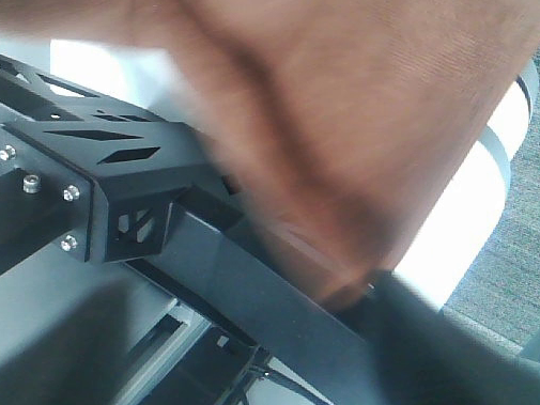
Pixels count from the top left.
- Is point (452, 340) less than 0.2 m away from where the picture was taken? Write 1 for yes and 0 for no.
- 1
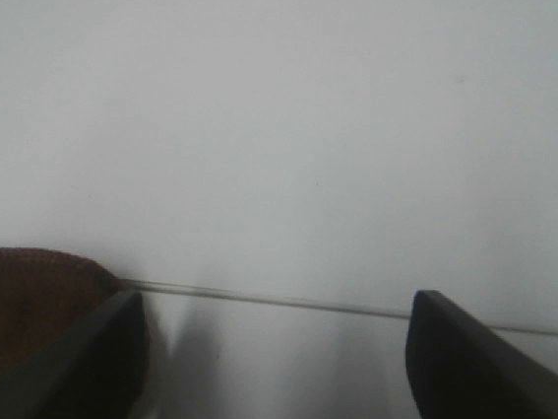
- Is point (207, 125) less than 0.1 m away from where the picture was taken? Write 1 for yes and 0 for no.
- 0
